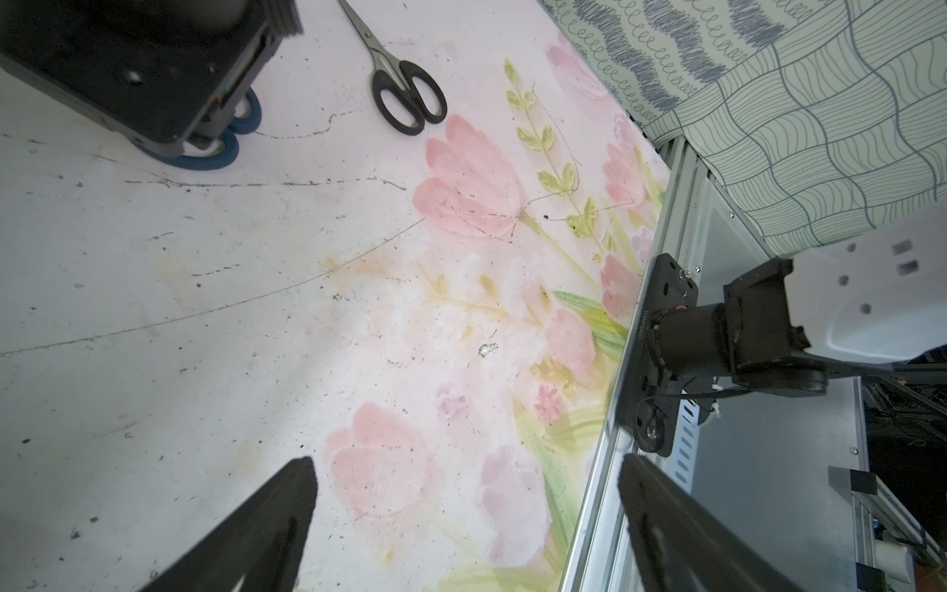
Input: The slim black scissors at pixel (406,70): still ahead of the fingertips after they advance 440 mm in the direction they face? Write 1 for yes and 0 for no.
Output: 0
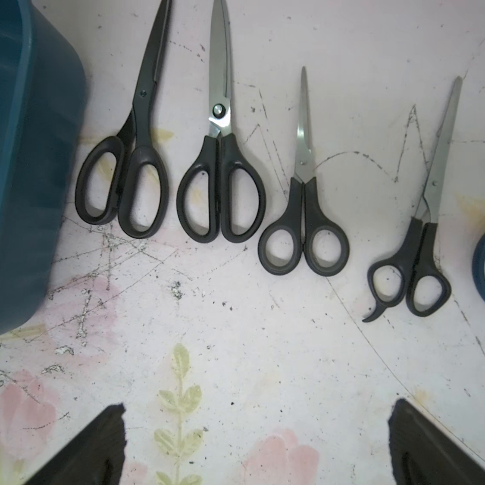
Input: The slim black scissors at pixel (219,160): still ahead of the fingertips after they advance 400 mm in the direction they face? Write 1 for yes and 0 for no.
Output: 0
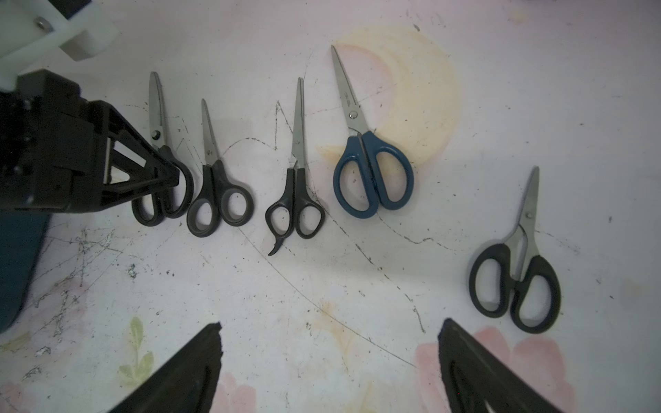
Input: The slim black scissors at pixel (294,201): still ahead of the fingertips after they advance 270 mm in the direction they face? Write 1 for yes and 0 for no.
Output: 0
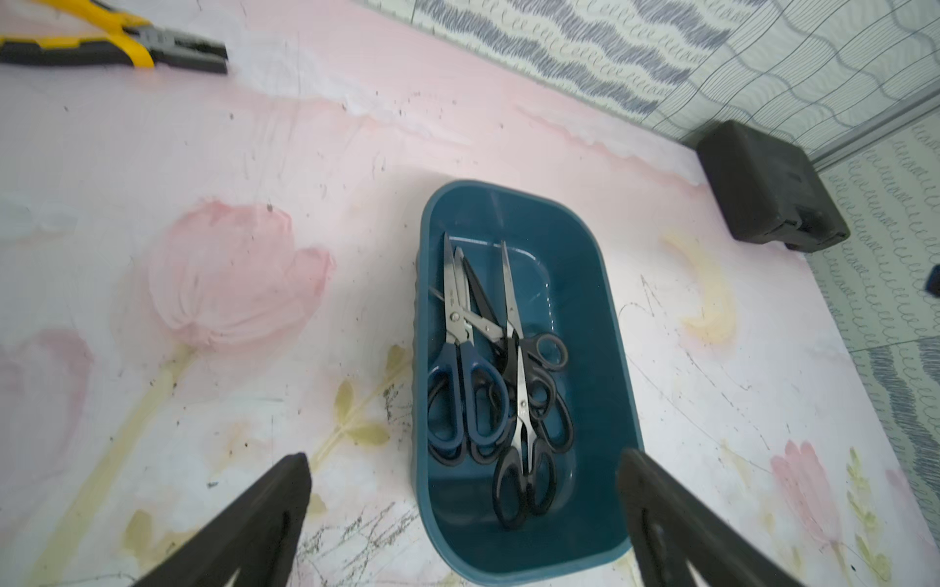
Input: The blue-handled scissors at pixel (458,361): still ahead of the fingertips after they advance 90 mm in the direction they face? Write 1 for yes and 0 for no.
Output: 1
